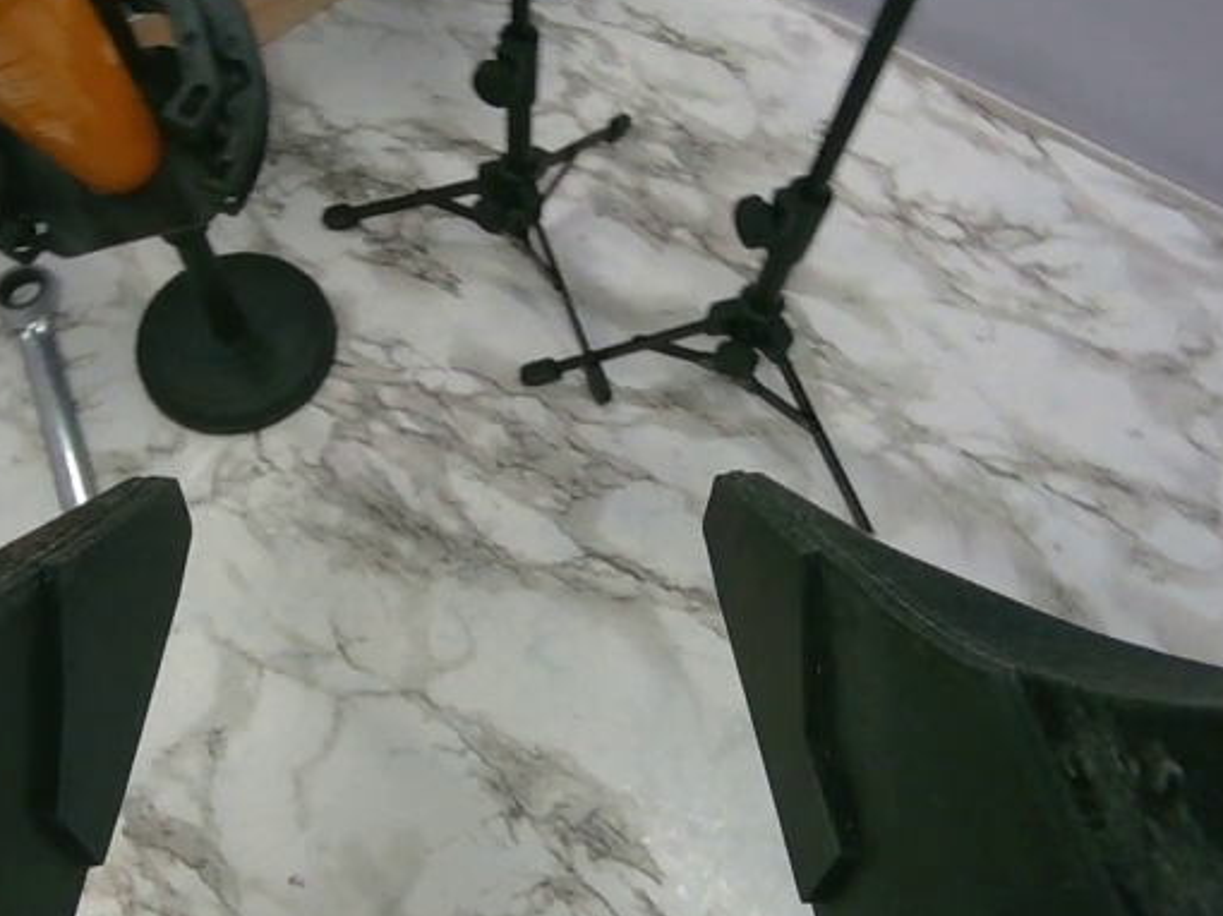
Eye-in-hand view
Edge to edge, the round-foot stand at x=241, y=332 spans 11.0 cm.
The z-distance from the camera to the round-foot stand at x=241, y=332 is 50.5 cm.
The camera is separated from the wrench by 54.3 cm.
